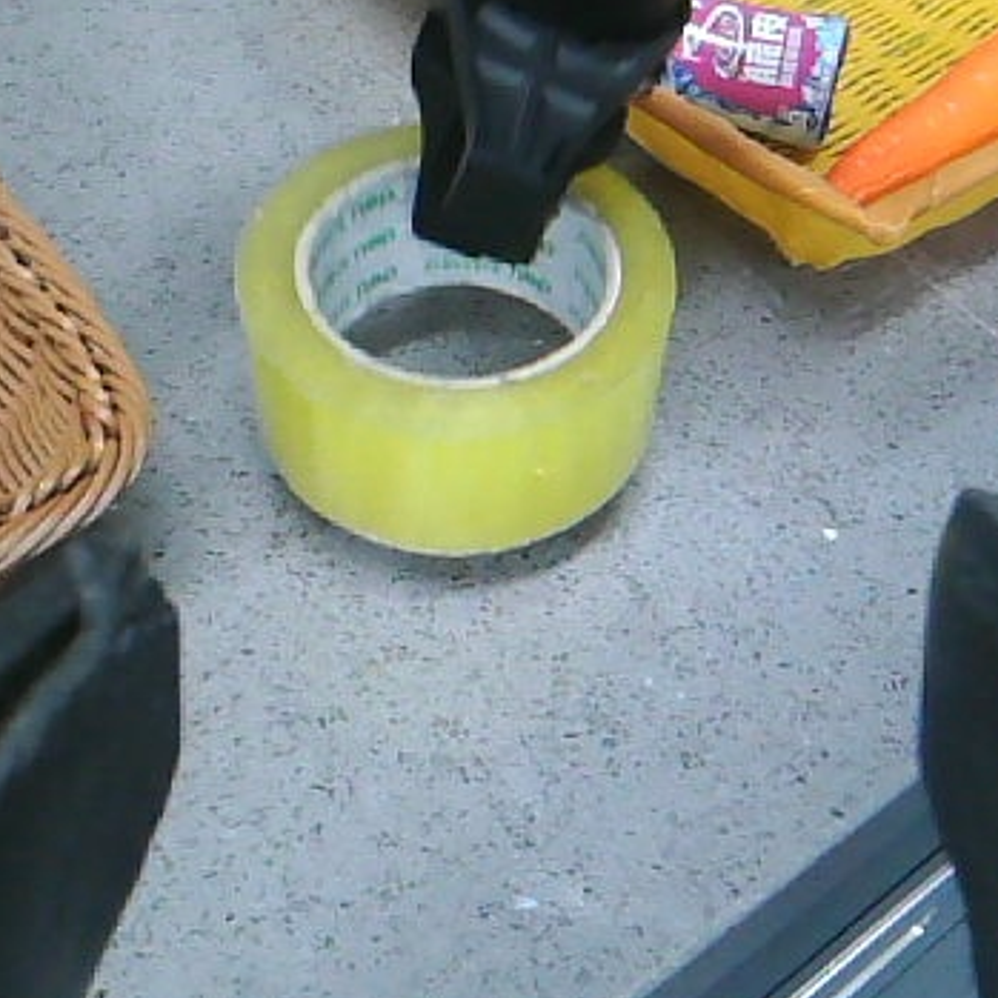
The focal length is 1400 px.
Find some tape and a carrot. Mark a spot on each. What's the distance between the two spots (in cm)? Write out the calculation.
Tape: at (456, 387), depth ≈ 34.5 cm
Carrot: at (970, 110), depth ≈ 49.2 cm
Gap in the image plane ≈ 19.0 cm
Depth gap = 49.2 - 34.5 = 14.7 cm
Straight-line distance = √(gap in the image plane² + depth gap²) = √(19.0² + 14.7²) = 24.0 cm
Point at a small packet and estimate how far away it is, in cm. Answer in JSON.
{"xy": [756, 58], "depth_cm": 48.7}
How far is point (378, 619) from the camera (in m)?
0.37
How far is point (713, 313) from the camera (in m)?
0.46
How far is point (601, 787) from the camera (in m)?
0.34
